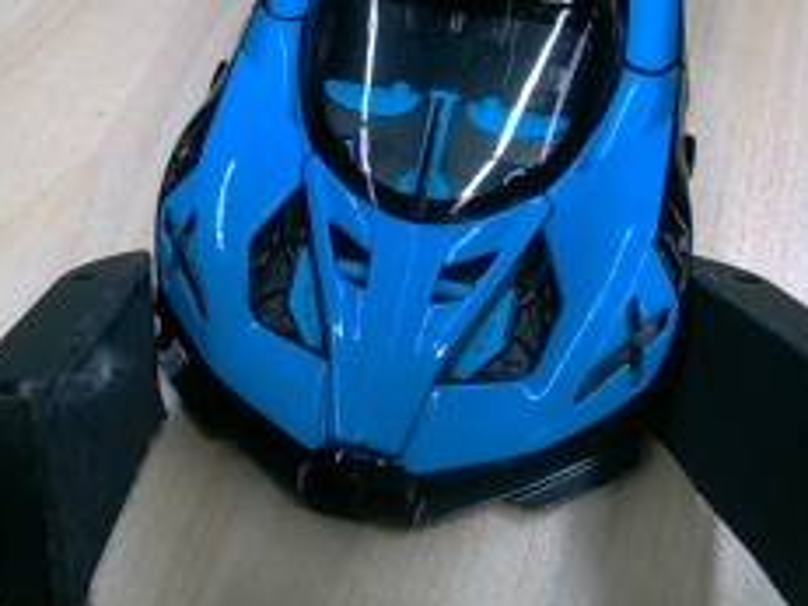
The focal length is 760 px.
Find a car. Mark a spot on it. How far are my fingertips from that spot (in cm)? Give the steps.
Where the fingertips would meet: at (400, 303), depth ≈ 11.4 cm
Car: at (424, 204), depth ≈ 8.5 cm
Forward = object depth - fingertip depth = 8.5 - 11.4 = -2.9 cm
Right of the fingertips ≈ 0.0 cm
Down from the fingertips ≈ -1.3 cm
Total distance = √(forward² + right² + down²) = √((-2.9)² + 0.0² + (-1.3)²) = 3.2 cm
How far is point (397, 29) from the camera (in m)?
0.094
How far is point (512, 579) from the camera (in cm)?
9.5
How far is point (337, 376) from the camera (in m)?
0.080
